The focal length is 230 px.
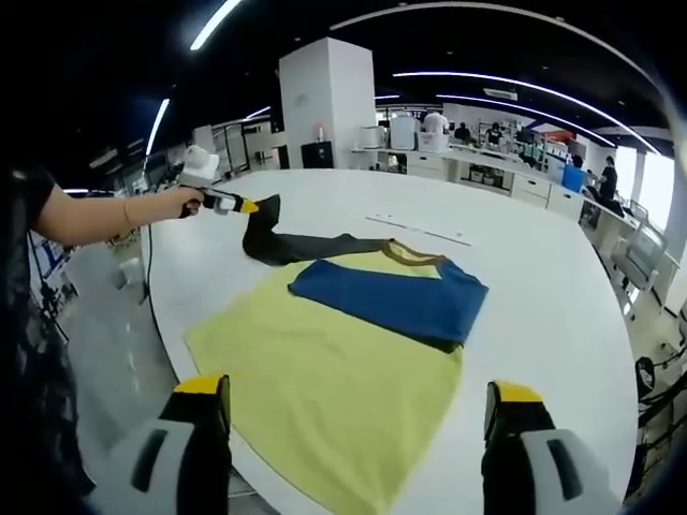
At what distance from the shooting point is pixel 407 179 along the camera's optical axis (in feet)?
3.234

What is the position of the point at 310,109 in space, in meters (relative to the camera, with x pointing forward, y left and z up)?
(2.336, 0.570, 2.182)

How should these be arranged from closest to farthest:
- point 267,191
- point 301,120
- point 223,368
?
point 223,368
point 267,191
point 301,120

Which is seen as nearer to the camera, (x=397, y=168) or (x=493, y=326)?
(x=493, y=326)

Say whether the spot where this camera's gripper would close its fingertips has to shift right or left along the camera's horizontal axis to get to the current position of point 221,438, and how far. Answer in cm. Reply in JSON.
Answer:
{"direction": "left", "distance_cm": 6.1}

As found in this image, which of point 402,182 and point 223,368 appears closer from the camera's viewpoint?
point 223,368

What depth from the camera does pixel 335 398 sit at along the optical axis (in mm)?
224

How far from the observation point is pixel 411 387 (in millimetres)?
228

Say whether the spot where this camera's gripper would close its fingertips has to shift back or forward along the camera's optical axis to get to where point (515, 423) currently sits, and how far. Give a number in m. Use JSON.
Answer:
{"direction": "back", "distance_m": 0.072}

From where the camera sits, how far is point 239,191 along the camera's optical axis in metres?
1.139

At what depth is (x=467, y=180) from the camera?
3995 millimetres

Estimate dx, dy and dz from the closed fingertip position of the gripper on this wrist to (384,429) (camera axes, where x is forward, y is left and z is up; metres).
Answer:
(0.063, -0.019, -0.099)

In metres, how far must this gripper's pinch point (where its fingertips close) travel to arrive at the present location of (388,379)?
0.131

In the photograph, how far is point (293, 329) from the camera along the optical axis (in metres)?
0.309

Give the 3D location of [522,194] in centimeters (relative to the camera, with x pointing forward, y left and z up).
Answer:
(167.6, -164.9, 80.9)

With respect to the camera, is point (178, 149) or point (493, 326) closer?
point (493, 326)

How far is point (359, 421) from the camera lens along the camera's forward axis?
20.1 cm

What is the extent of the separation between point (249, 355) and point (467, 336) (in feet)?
0.965

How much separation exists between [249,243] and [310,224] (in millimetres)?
180

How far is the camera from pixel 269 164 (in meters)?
5.110

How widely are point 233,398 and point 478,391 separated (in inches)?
11.45

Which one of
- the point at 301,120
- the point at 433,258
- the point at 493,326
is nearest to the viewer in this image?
the point at 493,326

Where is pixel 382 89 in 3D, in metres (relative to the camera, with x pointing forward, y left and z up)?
(4.761, -0.798, 5.306)

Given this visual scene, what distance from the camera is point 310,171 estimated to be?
53.28 inches

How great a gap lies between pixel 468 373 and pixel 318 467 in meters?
0.198

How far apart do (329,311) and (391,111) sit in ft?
22.067

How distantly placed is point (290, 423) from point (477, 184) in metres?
4.937
